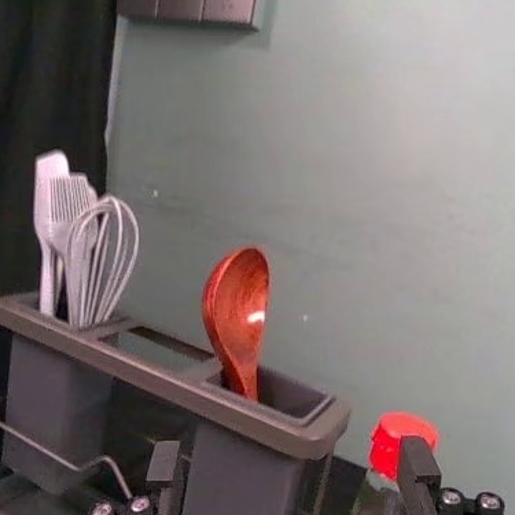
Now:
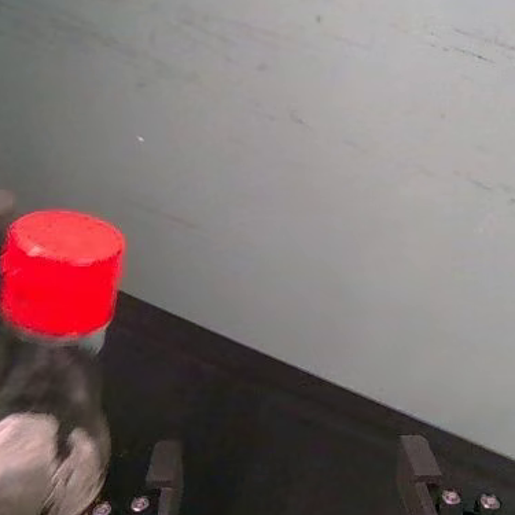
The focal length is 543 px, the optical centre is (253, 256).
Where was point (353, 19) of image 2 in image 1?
[479, 214]
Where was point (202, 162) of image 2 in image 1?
[359, 334]
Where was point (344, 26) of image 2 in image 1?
[472, 220]
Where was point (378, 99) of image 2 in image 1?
[510, 274]
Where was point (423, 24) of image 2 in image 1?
out of view
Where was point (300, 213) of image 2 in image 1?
[450, 374]
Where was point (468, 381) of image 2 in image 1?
out of view
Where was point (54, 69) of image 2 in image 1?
hidden
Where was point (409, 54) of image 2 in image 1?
out of view
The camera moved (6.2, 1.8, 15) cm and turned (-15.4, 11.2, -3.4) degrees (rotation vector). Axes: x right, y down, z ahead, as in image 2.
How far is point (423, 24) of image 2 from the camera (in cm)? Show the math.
Same point in image 1: out of view, so can't triangulate
Estimated depth ≈ 57.6 cm
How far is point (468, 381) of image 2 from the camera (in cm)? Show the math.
Same point in image 1: out of view, so can't triangulate
Estimated depth ≈ 69.7 cm
